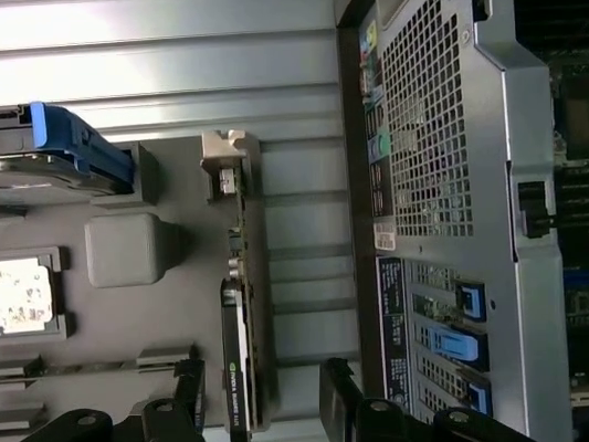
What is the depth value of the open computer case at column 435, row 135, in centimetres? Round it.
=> 21 centimetres
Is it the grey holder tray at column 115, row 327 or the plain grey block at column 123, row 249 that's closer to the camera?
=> the plain grey block
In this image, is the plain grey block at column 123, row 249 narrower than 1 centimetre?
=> no
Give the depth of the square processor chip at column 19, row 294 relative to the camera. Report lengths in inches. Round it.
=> 12 inches
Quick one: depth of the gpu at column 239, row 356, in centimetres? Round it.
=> 24 centimetres
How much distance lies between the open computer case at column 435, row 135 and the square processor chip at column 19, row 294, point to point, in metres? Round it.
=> 0.28 metres
